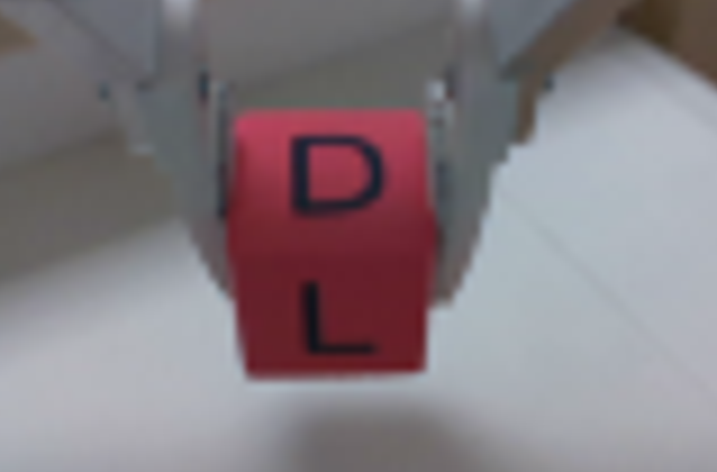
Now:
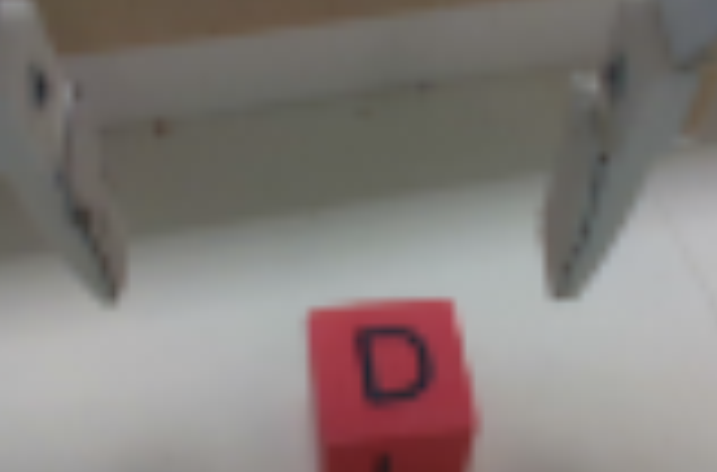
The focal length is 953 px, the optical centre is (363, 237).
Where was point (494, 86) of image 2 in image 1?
[283, 83]
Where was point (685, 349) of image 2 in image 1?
[523, 273]
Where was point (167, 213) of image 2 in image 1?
out of view
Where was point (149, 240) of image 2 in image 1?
out of view
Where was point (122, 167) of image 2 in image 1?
out of view
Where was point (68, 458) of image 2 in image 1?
out of view
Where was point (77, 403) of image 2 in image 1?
out of view
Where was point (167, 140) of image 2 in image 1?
out of view
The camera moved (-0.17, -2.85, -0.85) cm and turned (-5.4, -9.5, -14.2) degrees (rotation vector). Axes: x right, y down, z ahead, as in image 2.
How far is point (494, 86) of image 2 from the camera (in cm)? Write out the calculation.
In image 1: (283, 83)
Lens distortion: small
Corrected for the turn = (283, 83) rotated by (5.4, 9.5, 14.2) degrees = (492, -6)
Shift in y = -6 - 86 = -92 px
Pixels from centre = -6 - 237 = -243 px
Depth = (focal length × move down - pixels from centre × move ahead) / shift = (953 × (-2.85) - (-243) × (-0.85)) / (-92) = (-2716.05 - 206.55) / (-92) = -2922.6 / (-92) = 31.8 cm
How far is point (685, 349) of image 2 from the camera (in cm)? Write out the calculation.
In image 1: (523, 273)
Lens distortion: small
Corrected for the turn = (523, 273) rotated by (5.4, 9.5, 14.2) degrees = (687, 243)
Shift in y = 243 - 349 = -106 px
Pixels from centre = 243 - 237 = 6 px
Depth = (focal length × move down - pixels from centre × move ahead) / shift = (953 × (-2.85) - 6 × (-0.85)) / (-106) = (-2716.05 - (-5.1)) / (-106) = -2710.95 / (-106) = 25.6 cm
